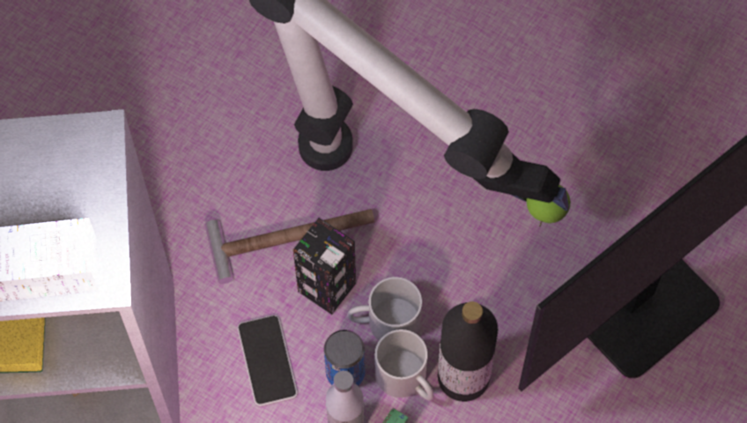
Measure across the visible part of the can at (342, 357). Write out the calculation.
Real size ~ 6.4 cm
Edge pixels: (324, 358), (364, 357)
Size in pixels = sqrt((364 - 324)**2 + (358 - 357)**2) = 40 px
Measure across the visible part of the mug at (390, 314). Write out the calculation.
Real size ~ 10.4 cm
Edge pixels: (372, 332), (417, 289)
Size in pixels = sqrt((417 - 372)**2 + (332 - 289)**2) = 62 px
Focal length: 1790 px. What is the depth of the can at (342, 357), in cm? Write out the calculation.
Depth = focal length * real size / size in pixels = 1790 * 6.4 / 40 = 286.4 cm
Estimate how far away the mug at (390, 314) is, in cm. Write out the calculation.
Depth = focal length * real size / size in pixels = 1790 * 10.4 / 62 = 300.3 cm
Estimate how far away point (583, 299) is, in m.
2.63
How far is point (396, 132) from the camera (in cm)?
317.4
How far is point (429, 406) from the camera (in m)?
2.97
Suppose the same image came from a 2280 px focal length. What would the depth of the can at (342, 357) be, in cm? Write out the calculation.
Depth = focal length * real size / size in pixels = 2280 * 6.4 / 40 = 364.8 cm
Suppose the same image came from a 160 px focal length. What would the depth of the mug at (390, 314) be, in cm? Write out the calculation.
Depth = focal length * real size / size in pixels = 160 * 10.4 / 62 = 26.8 cm
